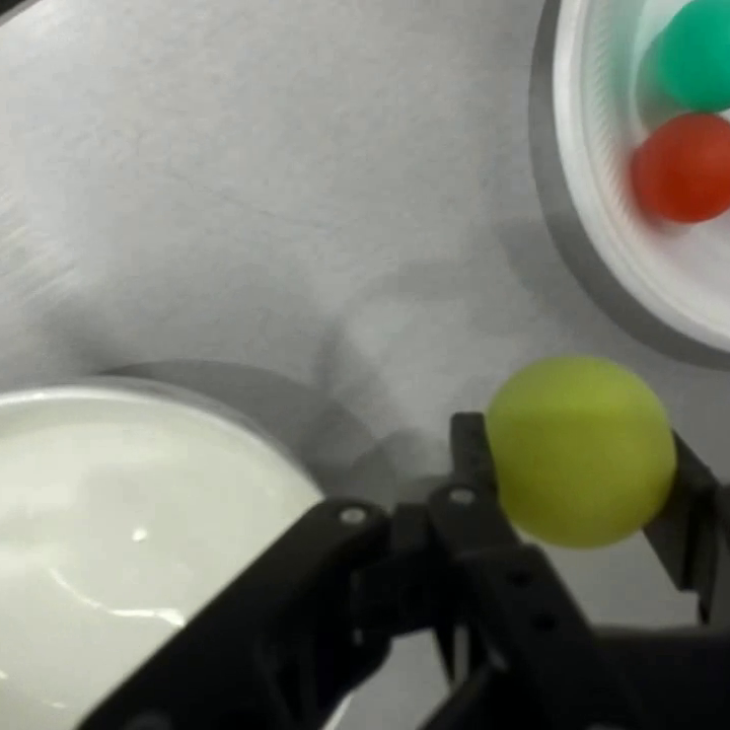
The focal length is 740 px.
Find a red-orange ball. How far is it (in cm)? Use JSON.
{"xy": [694, 167], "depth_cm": 25.4}
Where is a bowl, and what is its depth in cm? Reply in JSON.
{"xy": [41, 569], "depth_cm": 29.0}
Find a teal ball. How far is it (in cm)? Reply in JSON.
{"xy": [719, 52], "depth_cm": 24.5}
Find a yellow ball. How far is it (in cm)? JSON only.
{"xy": [582, 451], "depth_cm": 14.6}
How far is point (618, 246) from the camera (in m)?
0.27
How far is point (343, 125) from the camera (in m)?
0.27
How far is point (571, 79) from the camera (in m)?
0.26
